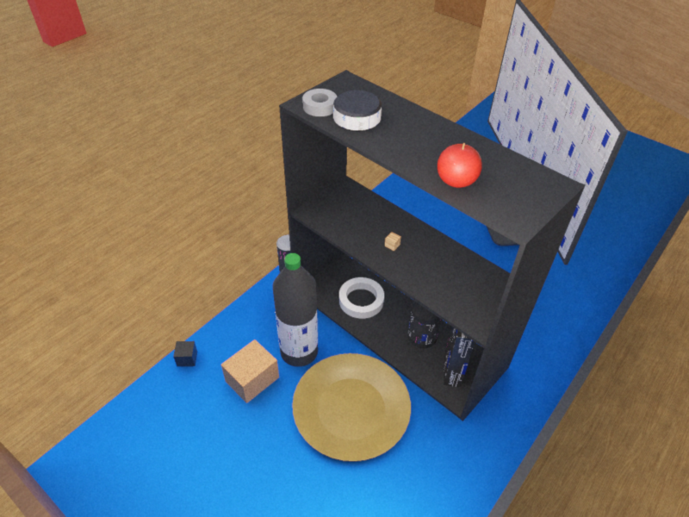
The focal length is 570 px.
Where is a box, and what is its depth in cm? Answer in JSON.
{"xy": [250, 370], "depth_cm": 119.3}
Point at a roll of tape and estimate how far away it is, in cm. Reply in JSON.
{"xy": [319, 102], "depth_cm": 105.3}
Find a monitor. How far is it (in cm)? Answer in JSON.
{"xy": [553, 118], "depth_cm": 133.2}
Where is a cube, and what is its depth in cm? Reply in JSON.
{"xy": [185, 353], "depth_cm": 125.4}
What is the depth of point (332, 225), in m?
1.21
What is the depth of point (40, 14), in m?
3.38
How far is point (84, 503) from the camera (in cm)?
107.1
